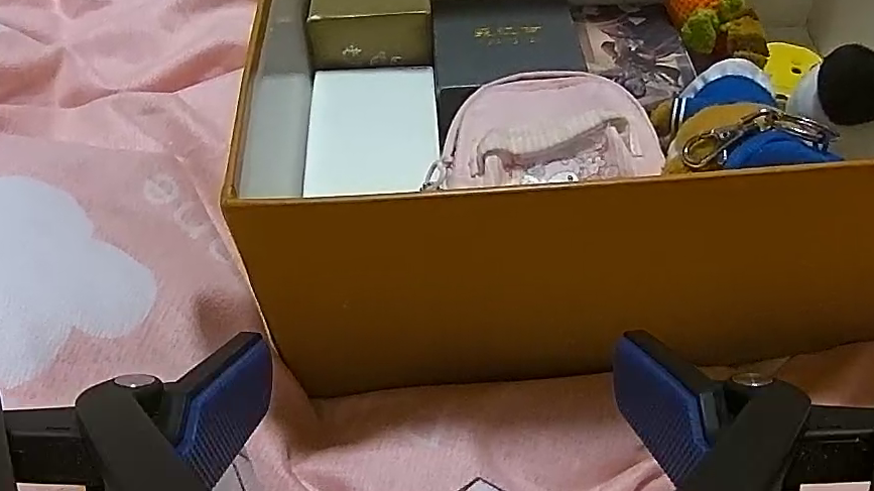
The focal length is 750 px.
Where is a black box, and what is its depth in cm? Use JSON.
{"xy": [503, 42], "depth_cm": 36.8}
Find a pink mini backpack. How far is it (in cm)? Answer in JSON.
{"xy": [546, 138], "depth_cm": 28.7}
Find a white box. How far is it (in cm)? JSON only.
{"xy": [369, 127], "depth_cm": 34.0}
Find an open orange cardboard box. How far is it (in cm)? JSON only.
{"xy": [601, 280], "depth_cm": 22.8}
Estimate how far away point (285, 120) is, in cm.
29.7
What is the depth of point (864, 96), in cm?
26.5
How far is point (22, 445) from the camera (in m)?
0.084
